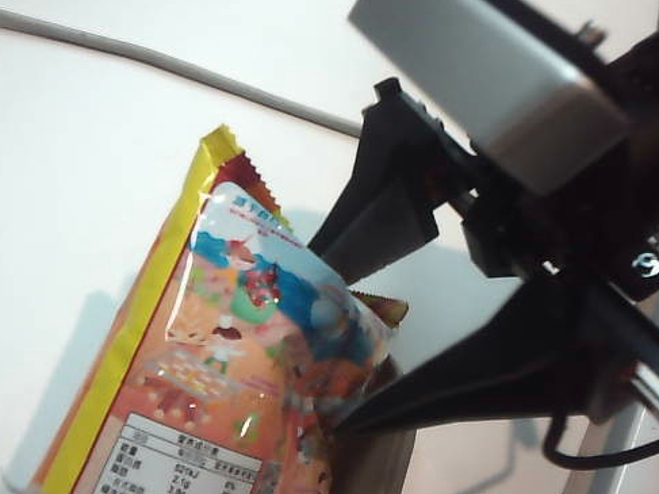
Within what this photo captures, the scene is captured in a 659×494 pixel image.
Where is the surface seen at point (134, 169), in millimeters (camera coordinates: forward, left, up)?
(336, 106, 42)

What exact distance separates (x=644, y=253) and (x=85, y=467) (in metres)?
0.18

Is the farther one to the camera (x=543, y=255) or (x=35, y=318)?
(x=35, y=318)

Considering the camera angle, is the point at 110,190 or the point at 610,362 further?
the point at 110,190

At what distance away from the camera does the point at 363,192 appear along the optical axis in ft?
0.75

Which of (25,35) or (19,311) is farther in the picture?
(25,35)

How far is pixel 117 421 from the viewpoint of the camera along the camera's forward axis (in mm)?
168

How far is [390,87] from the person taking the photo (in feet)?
0.82

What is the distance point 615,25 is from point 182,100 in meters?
0.40

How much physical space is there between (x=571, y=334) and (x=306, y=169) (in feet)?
0.76

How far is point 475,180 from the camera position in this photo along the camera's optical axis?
0.732 ft

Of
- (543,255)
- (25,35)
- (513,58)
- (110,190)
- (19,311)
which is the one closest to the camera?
(513,58)

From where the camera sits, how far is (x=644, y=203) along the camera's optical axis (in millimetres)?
190

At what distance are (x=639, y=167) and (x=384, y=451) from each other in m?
0.16

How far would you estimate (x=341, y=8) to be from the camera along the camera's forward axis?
44.7cm

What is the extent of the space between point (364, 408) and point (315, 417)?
33 mm

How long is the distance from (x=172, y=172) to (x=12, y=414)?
149 millimetres

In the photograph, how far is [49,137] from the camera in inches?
12.91

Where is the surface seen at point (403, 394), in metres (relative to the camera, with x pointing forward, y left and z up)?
(0.189, -0.023, -0.046)

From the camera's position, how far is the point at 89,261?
305 millimetres

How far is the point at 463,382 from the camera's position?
18.3cm

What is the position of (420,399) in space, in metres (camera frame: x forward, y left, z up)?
(0.188, -0.028, -0.047)

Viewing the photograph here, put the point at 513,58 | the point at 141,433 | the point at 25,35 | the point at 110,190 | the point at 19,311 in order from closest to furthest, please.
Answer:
the point at 513,58 < the point at 141,433 < the point at 19,311 < the point at 110,190 < the point at 25,35
